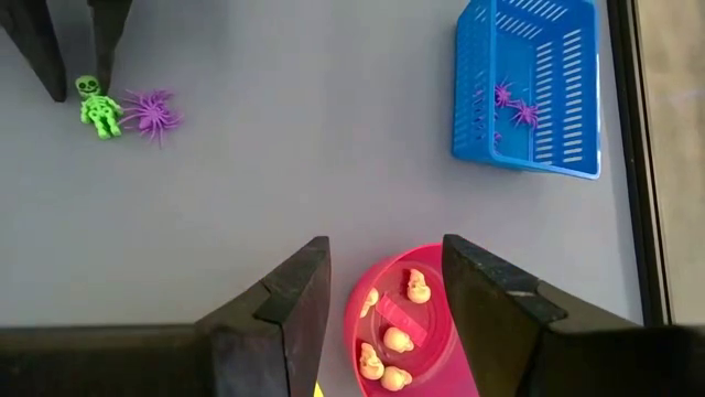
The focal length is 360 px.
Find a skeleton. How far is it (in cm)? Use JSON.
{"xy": [101, 109], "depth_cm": 19.9}
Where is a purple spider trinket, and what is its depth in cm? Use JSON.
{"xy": [148, 108], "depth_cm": 21.2}
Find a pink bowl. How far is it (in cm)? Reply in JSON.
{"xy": [434, 363], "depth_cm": 27.0}
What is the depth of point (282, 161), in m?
0.24
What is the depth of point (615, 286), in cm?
35.7
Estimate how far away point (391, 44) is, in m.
0.29
